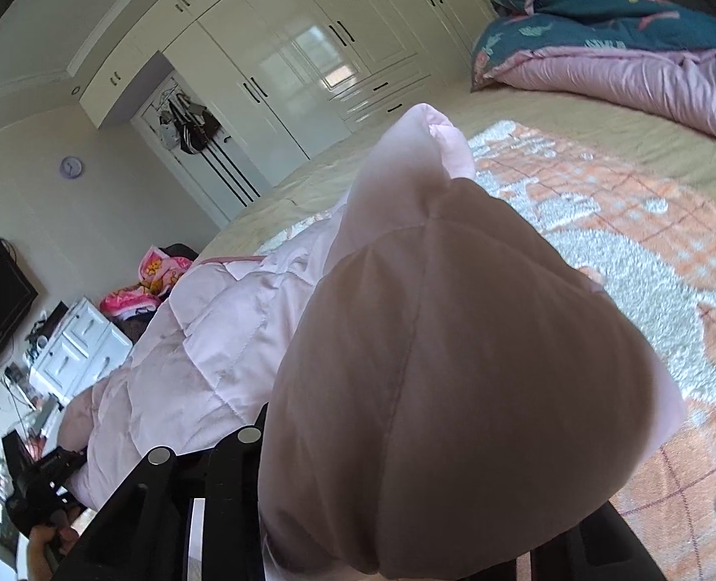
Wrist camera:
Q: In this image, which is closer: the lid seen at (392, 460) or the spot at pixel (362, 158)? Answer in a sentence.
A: I can't tell, because I don't see any lid.
